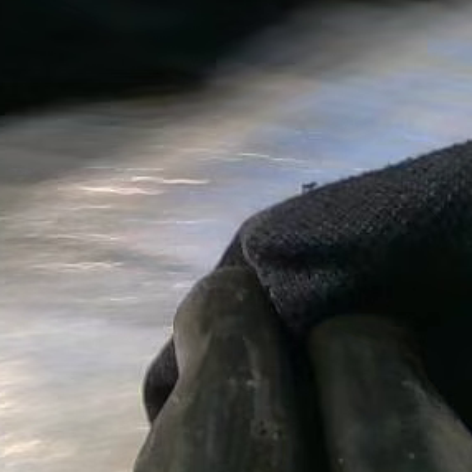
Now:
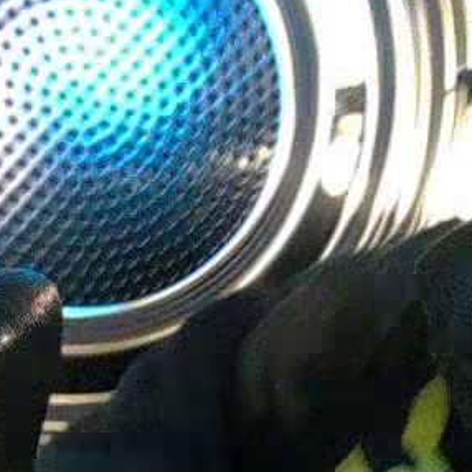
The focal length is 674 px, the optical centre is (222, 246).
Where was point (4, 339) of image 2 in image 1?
on the gripper
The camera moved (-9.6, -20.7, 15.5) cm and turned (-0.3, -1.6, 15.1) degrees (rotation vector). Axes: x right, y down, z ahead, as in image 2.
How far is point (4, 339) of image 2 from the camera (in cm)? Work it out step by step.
In image 1: it moves with the camera, so can't triangulate
Estimated depth ≈ 7.3 cm
